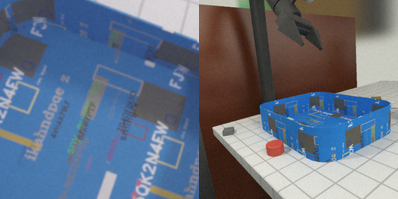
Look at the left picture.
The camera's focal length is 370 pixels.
Along the camera's viewing axis, the bin seen at 86,134 is 35.5cm out.
In this image, the depth of the spot at pixel 83,60 is roughly 37.7cm.
From the spot at pixel 195,117 to the spot at pixel 89,56 it is 12.4cm.
From the viewpoint of this photo, the spot at pixel 111,161 is 34.9cm away.
The distance from the camera to the spot at pixel 144,71 is 37.9cm.
The distance from the spot at pixel 144,71 to the bin seen at 86,134 is 8.9cm.
The distance from the camera to the spot at pixel 195,117 is 36.9cm.
Straight-line distance, the spot at pixel 83,60 to the spot at pixel 49,64: 3.5cm.
